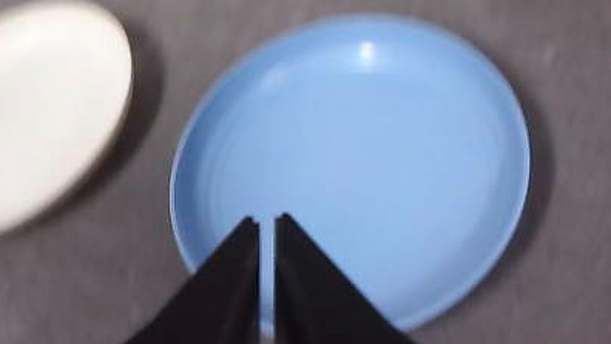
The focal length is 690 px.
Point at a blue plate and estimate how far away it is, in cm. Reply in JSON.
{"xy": [369, 127], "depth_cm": 40.7}
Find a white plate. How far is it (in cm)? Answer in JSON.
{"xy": [6, 121], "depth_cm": 51.0}
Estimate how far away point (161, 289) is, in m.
0.395
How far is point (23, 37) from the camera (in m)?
0.549
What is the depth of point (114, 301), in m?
0.400
